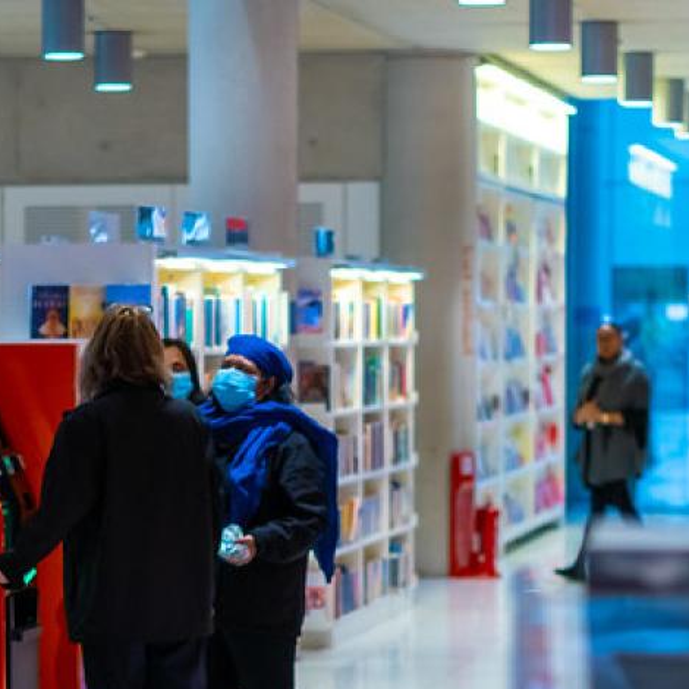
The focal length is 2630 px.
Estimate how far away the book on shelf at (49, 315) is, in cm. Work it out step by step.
Opposite edges: (49, 283), (49, 339)
True span ≈ 23.3 cm
Span in pixels = 339 − 283 = 56 px
Distance from the camera = focal length × true span ÷ span in pixels = 2630 × 23.3 ÷ 56 = 1094.3 cm
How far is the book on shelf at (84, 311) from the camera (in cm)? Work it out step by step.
Opposite edges: (86, 285), (85, 338)
True span ≈ 22.5 cm
Span in pixels = √((86 − 85)² + (338 − 285)²) = 53 px
Distance from the camera = focal length × true span ÷ span in pixels = 2630 × 22.5 ÷ 53 = 1116.5 cm
